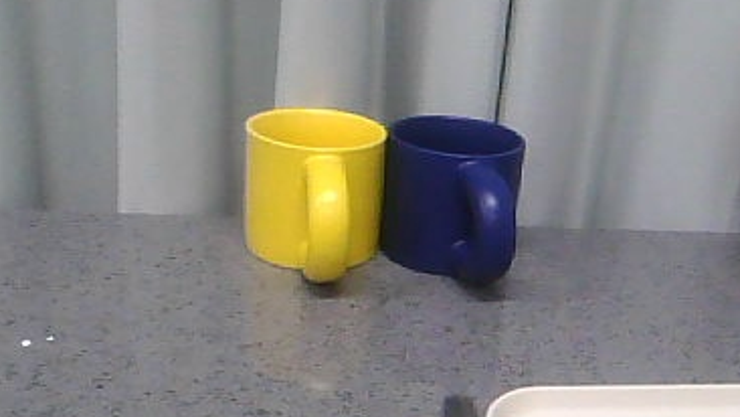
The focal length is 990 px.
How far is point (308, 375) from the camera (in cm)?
49.7
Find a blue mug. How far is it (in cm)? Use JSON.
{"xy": [449, 167], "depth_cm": 59.1}
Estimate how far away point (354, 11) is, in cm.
64.6
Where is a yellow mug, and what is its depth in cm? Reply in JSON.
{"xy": [316, 158], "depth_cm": 57.6}
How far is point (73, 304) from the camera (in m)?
0.54
